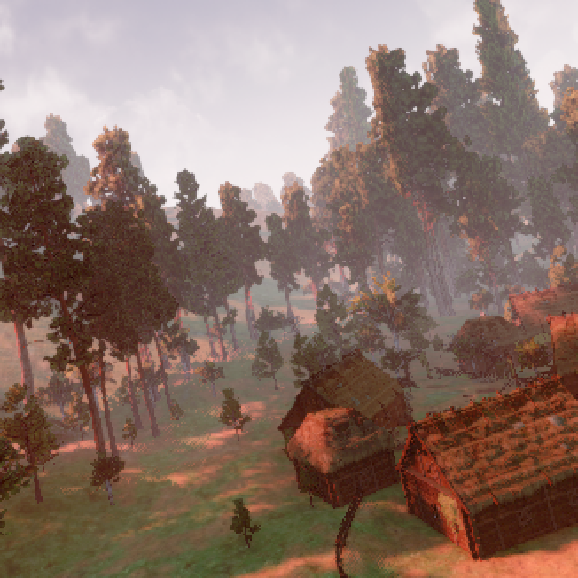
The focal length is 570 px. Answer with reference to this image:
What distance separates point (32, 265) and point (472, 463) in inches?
1727

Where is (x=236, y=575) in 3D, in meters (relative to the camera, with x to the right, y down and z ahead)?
(-3.92, 19.20, 40.16)

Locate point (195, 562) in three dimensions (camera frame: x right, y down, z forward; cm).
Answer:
(-715, 1974, 4267)

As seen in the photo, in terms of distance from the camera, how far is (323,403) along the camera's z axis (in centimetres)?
5817

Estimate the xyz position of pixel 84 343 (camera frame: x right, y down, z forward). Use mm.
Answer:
(-21468, 5479, 57073)

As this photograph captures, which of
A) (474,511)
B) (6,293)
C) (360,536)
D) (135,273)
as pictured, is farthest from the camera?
(135,273)

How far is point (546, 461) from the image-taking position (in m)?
41.4

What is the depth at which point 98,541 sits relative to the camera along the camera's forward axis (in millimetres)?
48615

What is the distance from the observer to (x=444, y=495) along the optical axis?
135 ft

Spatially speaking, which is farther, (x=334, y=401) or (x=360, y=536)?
(x=334, y=401)

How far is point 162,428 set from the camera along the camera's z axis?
75.9m

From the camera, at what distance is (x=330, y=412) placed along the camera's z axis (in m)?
51.9

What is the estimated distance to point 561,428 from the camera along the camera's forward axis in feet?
142

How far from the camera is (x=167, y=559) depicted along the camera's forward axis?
43761 mm

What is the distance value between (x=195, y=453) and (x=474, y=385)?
3434 centimetres

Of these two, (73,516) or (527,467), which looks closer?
(527,467)

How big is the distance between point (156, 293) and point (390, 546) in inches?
1732

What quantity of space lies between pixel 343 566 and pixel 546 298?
2141 inches

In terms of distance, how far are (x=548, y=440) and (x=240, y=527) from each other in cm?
2248

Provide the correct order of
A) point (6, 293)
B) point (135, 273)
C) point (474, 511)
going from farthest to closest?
point (135, 273)
point (6, 293)
point (474, 511)

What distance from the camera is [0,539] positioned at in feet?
159

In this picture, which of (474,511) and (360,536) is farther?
(360,536)

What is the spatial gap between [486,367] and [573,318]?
1666cm
